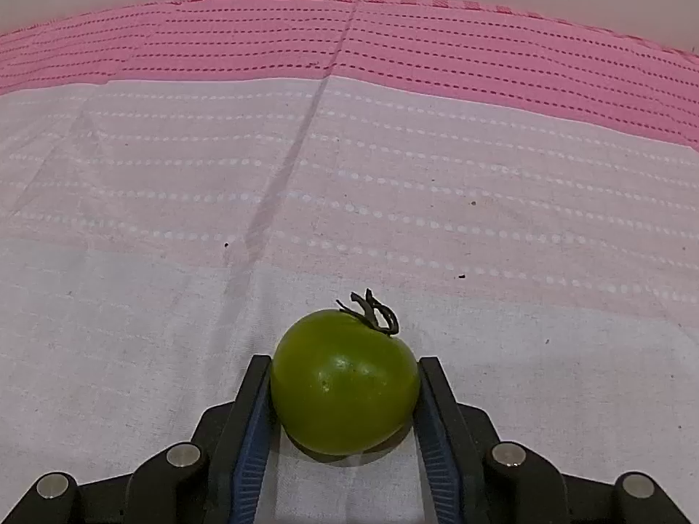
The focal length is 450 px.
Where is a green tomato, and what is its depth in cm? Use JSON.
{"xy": [344, 383], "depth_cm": 9.7}
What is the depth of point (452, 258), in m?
0.154
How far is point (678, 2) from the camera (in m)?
0.265
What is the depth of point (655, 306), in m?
0.140
